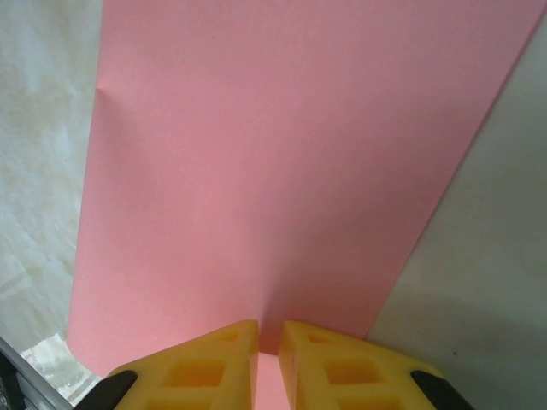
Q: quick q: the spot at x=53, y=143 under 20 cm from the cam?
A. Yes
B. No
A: A
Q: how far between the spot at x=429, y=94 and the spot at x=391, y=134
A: 9 mm
